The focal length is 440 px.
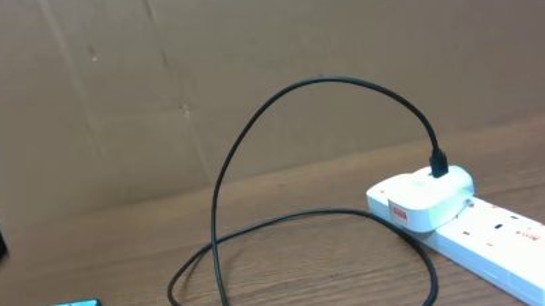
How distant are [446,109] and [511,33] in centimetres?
11.2

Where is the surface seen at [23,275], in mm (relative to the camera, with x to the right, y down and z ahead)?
(-331, 163, 552)

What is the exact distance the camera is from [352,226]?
1.518ft

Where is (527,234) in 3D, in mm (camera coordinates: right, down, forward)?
(192, 62, 342)

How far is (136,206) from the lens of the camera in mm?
669

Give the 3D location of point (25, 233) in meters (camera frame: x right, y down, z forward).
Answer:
(-0.405, 0.131, 0.685)

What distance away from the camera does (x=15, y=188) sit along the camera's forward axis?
68.4cm

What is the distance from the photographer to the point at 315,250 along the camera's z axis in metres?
0.438

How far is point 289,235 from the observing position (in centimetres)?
47.6

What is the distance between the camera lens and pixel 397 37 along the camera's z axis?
569 millimetres

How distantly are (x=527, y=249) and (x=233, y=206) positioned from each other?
1.128ft

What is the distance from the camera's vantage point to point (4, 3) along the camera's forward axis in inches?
22.82

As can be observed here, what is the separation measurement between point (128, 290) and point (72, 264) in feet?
0.450

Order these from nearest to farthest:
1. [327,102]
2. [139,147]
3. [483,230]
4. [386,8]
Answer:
[483,230]
[386,8]
[327,102]
[139,147]

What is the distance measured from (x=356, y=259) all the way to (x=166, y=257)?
22.2 cm

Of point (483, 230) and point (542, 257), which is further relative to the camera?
point (483, 230)

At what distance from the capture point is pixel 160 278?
1.526 feet

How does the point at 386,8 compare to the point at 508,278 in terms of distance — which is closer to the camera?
the point at 508,278

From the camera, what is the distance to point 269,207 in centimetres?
54.9

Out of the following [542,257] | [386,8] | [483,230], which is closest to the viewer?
[542,257]

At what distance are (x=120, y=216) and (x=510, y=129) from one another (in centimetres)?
54.1

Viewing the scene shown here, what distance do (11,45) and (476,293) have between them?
634 mm

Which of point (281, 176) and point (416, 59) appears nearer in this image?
point (416, 59)
